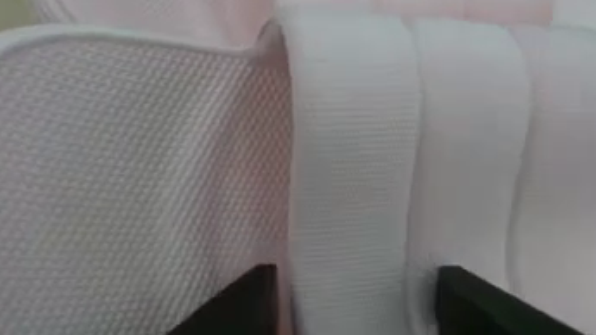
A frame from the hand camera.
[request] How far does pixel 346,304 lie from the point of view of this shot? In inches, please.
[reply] 4.3 in
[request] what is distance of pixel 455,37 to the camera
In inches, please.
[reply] 4.8 in
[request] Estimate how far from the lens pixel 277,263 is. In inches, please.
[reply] 4.5 in
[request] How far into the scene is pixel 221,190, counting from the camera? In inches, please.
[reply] 4.4 in
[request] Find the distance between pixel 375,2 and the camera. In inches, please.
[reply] 5.5 in
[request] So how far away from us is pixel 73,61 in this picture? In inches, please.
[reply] 4.0 in
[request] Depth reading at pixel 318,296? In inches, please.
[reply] 4.2 in
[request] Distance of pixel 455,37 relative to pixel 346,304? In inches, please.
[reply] 2.4 in
